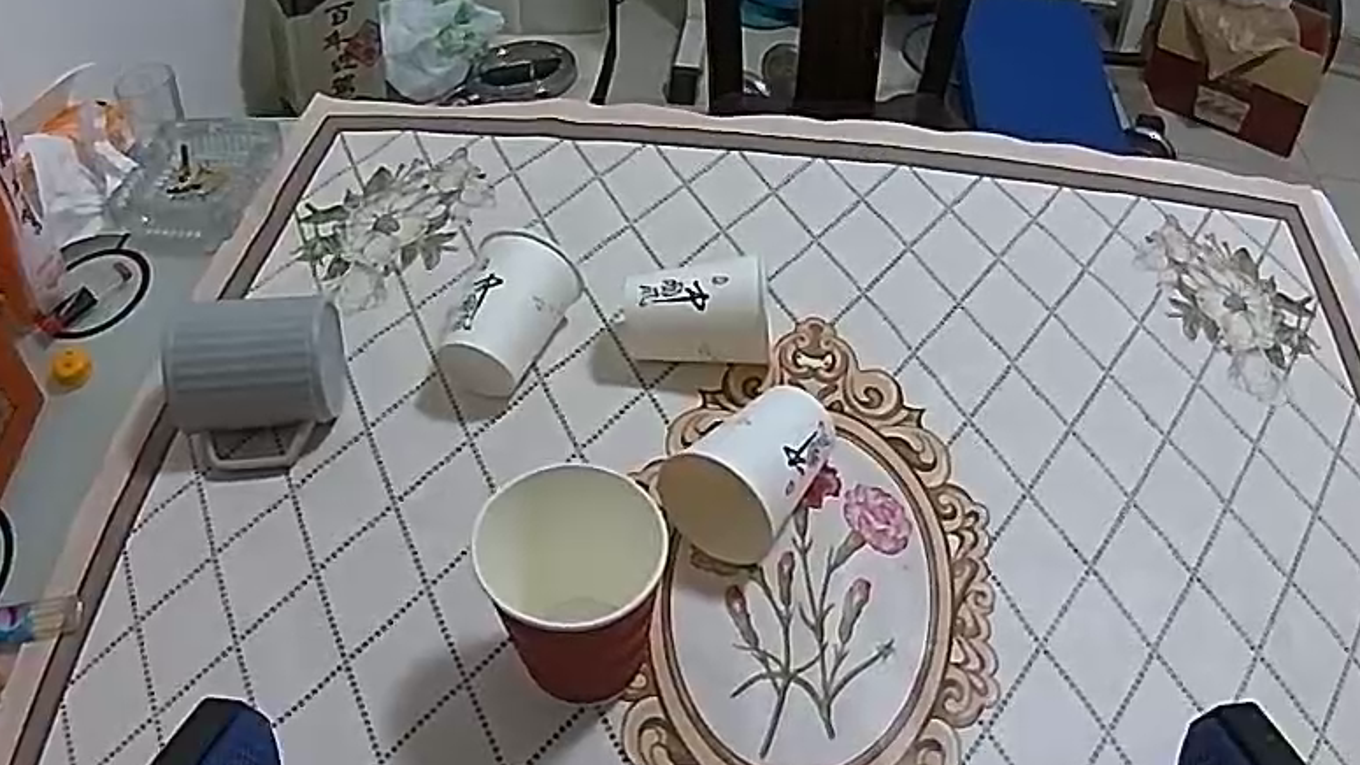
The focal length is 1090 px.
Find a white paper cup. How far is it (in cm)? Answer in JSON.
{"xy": [748, 474], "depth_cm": 56.0}
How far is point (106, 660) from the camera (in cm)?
53.9
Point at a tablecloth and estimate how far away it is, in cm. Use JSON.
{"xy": [1174, 650], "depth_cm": 57.4}
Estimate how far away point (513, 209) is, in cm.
80.8
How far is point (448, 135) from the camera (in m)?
0.87
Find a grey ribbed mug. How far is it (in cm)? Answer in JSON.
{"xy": [257, 364], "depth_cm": 60.4}
